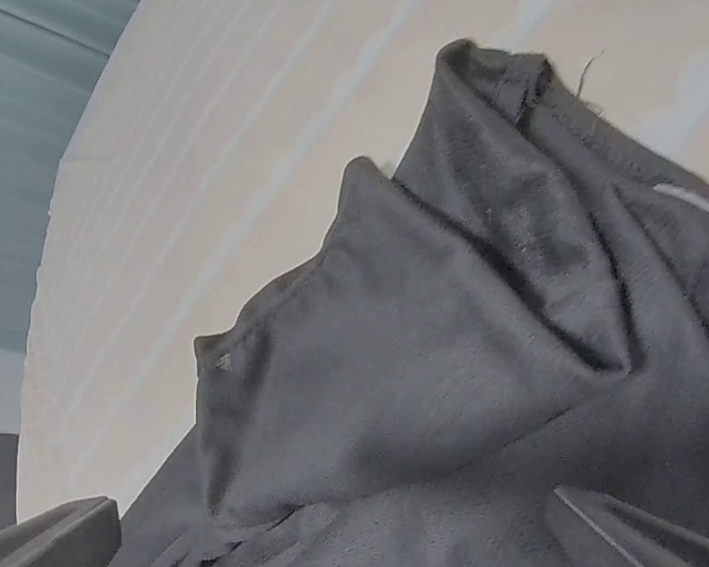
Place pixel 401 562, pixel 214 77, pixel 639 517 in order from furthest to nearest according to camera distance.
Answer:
pixel 214 77 → pixel 401 562 → pixel 639 517

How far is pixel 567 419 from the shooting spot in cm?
11.1

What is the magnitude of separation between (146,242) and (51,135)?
145.3cm

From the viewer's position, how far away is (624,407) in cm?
10.3

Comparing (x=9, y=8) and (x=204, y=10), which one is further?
(x=9, y=8)

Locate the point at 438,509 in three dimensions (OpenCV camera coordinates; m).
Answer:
(0.025, 0.066, 0.128)

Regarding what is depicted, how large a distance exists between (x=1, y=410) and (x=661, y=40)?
2.525 meters

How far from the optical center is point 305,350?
0.193m

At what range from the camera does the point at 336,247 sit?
197 mm

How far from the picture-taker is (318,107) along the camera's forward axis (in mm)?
250

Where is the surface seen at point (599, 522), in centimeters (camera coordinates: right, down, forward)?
(4.4, 4.3, 7.3)

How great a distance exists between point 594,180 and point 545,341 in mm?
51

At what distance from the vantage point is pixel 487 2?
0.587ft

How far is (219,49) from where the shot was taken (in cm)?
40.0

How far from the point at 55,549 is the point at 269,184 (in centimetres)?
23.0

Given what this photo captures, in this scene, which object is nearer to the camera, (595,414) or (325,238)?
(595,414)

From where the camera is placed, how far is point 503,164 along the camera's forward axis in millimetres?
140

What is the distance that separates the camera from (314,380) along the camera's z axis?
184mm

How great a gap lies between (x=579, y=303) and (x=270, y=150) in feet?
0.703

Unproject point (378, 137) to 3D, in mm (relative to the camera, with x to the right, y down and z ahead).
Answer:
(12, -67, 208)

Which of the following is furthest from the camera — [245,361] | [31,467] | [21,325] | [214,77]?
[21,325]

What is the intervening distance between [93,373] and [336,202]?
1.201 feet

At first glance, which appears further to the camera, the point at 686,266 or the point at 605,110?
the point at 605,110
